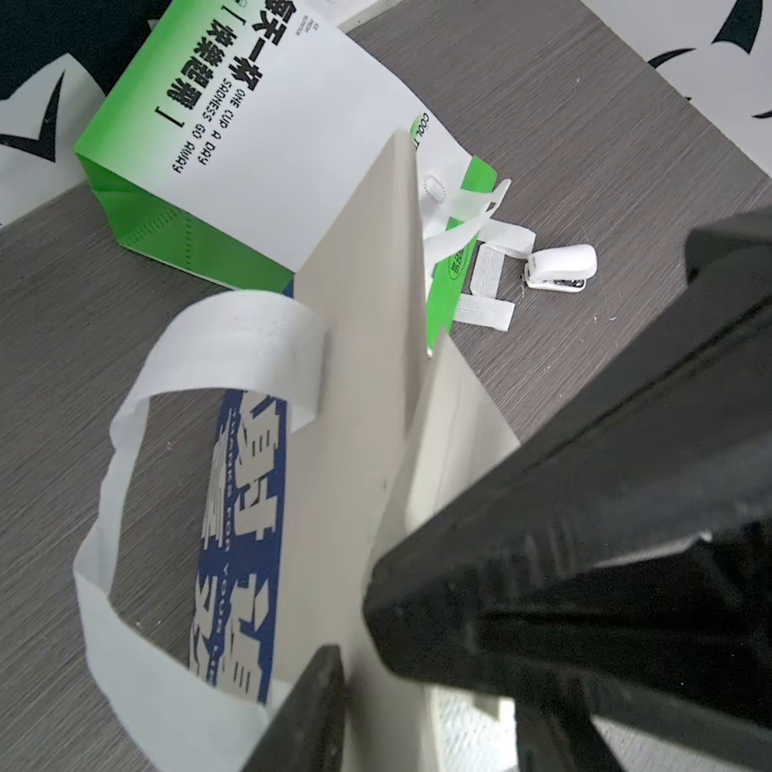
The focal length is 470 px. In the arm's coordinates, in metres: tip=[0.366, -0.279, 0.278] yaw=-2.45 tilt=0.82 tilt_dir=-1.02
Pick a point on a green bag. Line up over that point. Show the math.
Green bag: at (245, 144)
Going straight down, the gripper lands at: (422, 671)
Error right in the image ≈ -0.098 m
Error up in the image ≈ 0.281 m
Image right, in the arm's axes = (cos(yaw), sin(yaw)) = (cos(-2.45), sin(-2.45)) = (-0.770, -0.638)
Image up, in the arm's axes = (-sin(yaw), cos(yaw)) = (0.638, -0.770)
Move = error right × image right + error up × image up = -0.098 × (-0.770, -0.638) + 0.281 × (0.638, -0.770) = (0.255, -0.154) m
Target = tip + move = (0.366, -0.279) + (0.255, -0.154) = (0.621, -0.433) m
Distance to move = √(0.255² + (-0.154)²) = 0.298 m
Already lined up (within 0.02 m)? 0.298 ≥ 0.02, so no
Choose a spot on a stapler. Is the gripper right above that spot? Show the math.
Stapler: at (561, 269)
Going straight down, the gripper lands at: (422, 671)
Error right in the image ≈ 0.157 m
Error up in the image ≈ 0.257 m
Image right, in the arm's axes = (cos(yaw), sin(yaw)) = (cos(-2.45), sin(-2.45)) = (-0.770, -0.638)
Image up, in the arm's axes = (-sin(yaw), cos(yaw)) = (0.638, -0.770)
Move = error right × image right + error up × image up = 0.157 × (-0.770, -0.638) + 0.257 × (0.638, -0.770) = (0.043, -0.298) m
Target = tip + move = (0.366, -0.279) + (0.043, -0.298) = (0.409, -0.577) m
Distance to move = √(0.043² + (-0.298)²) = 0.301 m
Lined up (within 0.02 m)? 0.301 ≥ 0.02, so no
